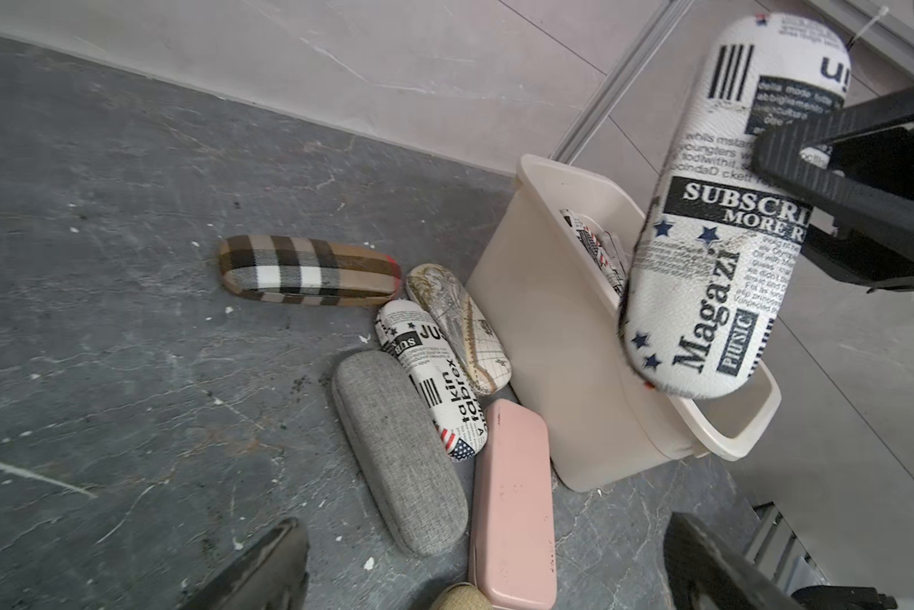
1. Which way should you move, and how far in each direction, so you point directly at the pink case at (510, 570) (cm)?
right 1.7 cm / down 19.9 cm
2. Please say if the grey case at (396, 444) is on the left or right of the tool.
left
3. How much further along its pointing direction must the tool tip go to reach the level of the grey case at (396, 444) (cm)?
16.2 cm
4. find the forward offset of the pink case at (510, 570) from the fingertips along the gripper's pointing direction
(in cm)
12.1 cm
